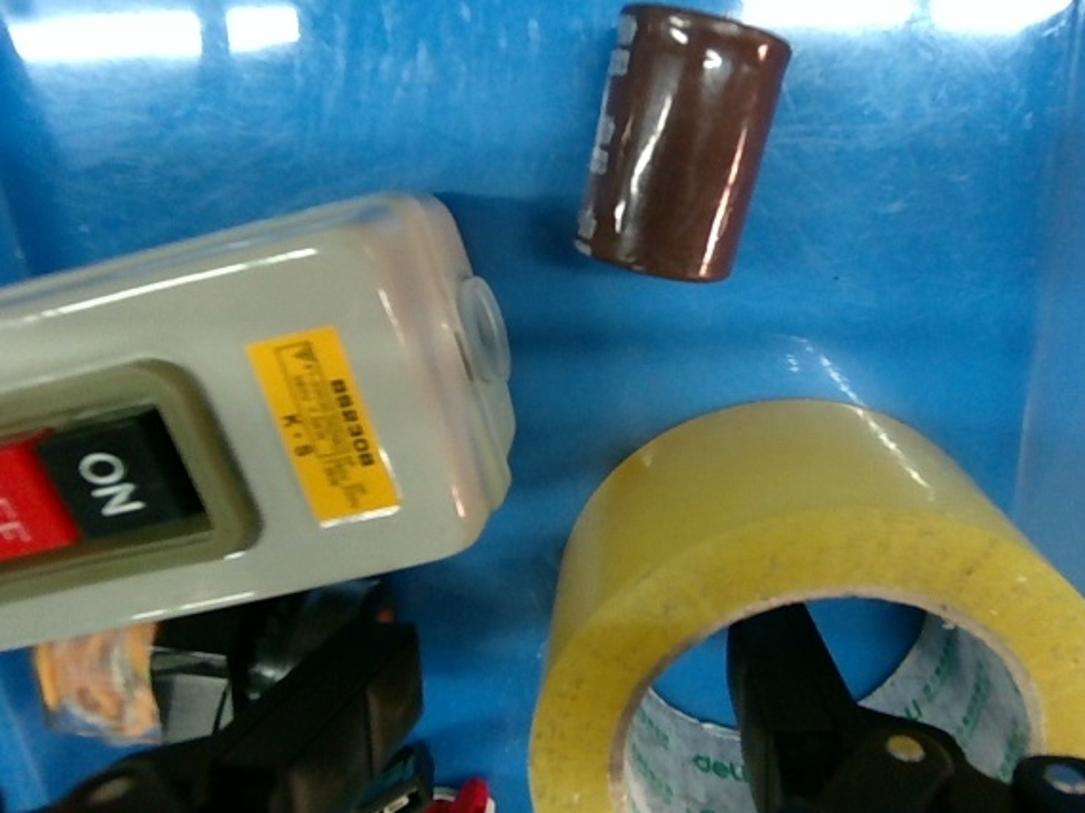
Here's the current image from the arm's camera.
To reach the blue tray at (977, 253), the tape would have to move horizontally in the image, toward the right.
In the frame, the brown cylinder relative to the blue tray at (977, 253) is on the left.
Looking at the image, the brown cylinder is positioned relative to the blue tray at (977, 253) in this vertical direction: up.
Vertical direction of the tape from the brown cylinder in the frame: down
